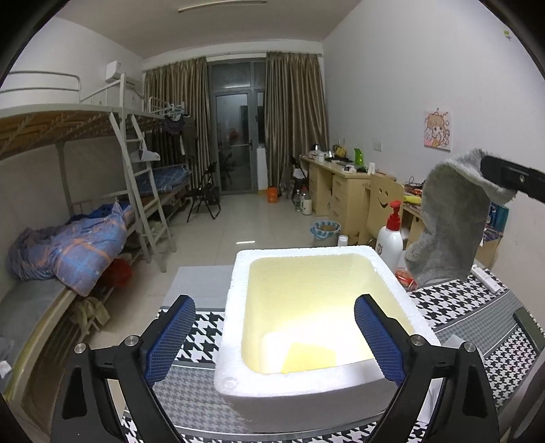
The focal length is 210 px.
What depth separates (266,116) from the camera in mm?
3213

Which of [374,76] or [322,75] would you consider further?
[322,75]

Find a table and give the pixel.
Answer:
(452, 319)

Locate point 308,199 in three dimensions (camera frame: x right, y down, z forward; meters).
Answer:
(0.477, -0.529, 2.856)

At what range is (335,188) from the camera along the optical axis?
2033 mm

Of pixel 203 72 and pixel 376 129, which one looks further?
pixel 203 72

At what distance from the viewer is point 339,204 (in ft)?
6.540

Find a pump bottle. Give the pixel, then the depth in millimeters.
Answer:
(389,236), 337 millimeters

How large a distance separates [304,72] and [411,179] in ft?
9.372

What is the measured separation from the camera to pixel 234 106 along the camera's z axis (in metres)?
3.228

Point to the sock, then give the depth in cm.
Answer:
(449,220), 12.9 cm

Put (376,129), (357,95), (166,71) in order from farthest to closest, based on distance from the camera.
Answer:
1. (166,71)
2. (357,95)
3. (376,129)

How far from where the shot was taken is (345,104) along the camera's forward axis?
8.213ft

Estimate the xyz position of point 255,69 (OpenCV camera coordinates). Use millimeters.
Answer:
(-336, -3057, 2917)

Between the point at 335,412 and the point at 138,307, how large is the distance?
1.629 metres

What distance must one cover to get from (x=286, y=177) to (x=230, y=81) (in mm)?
2131

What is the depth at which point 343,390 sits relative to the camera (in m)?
0.104

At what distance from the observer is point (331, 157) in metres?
2.721

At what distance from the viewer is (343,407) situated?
0.126 meters

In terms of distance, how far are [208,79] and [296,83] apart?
1.580 meters

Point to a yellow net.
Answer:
[311,356]
